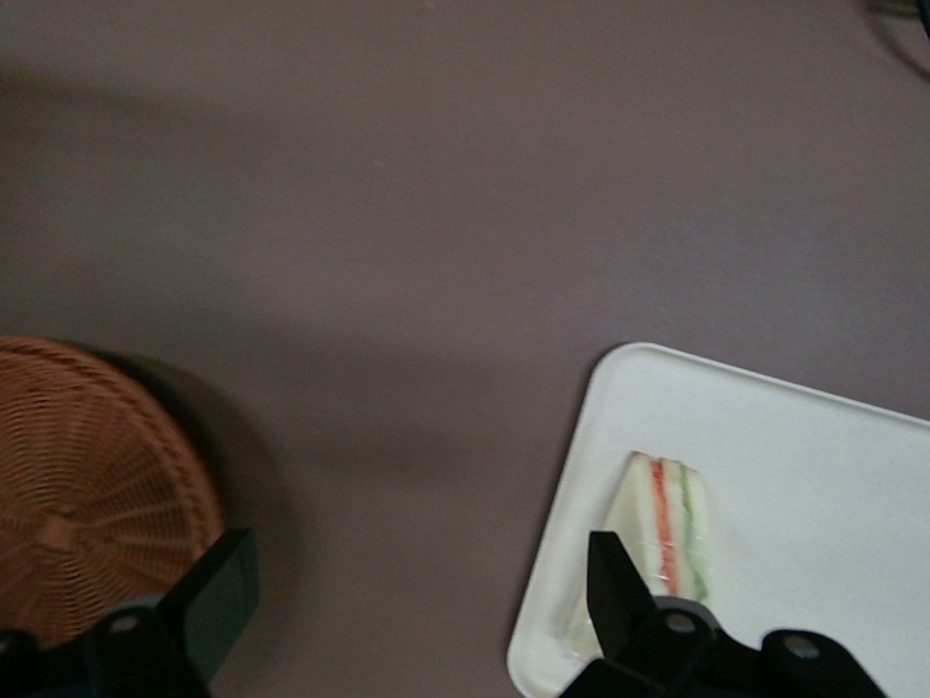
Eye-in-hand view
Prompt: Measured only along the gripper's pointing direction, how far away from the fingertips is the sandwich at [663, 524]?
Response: 20.2 centimeters

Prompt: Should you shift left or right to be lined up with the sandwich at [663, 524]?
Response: right

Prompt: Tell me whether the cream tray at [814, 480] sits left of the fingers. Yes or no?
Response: no

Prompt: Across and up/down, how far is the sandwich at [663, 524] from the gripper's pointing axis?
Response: right by 14.5 centimeters, down by 9.6 centimeters

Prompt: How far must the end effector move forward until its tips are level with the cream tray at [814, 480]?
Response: 20.2 centimeters

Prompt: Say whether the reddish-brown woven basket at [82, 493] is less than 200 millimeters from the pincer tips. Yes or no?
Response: no

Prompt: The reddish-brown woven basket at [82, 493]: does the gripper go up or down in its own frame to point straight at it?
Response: down

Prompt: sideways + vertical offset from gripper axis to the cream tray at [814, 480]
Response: right by 24.5 centimeters, down by 6.5 centimeters

